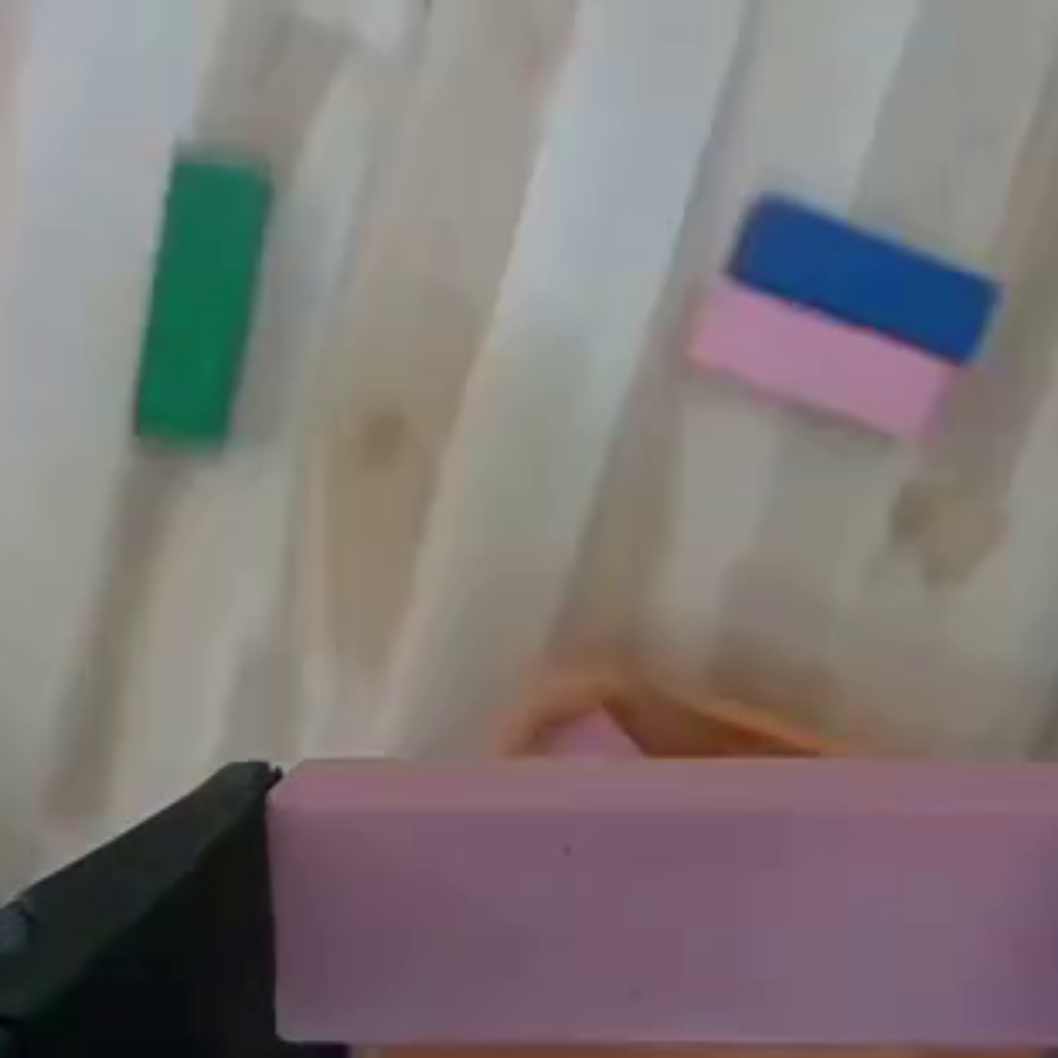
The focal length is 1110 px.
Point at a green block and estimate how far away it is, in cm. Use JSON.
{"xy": [216, 188], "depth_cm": 27.7}
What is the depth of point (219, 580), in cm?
31.3
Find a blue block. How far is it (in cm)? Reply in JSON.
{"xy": [852, 273], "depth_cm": 30.6}
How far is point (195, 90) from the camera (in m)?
0.28
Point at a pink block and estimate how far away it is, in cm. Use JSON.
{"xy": [784, 903], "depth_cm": 9.9}
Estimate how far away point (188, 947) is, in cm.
7.8
